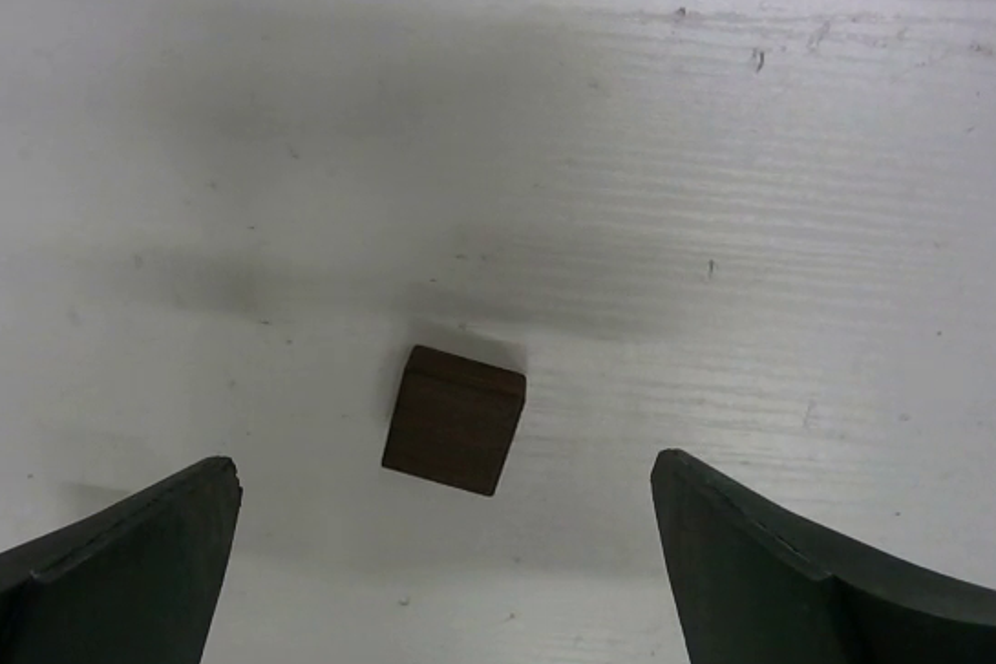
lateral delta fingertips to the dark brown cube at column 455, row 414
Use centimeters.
Right: 0.2 centimetres.
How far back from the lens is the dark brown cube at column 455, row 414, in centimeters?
Approximately 17.3 centimetres.
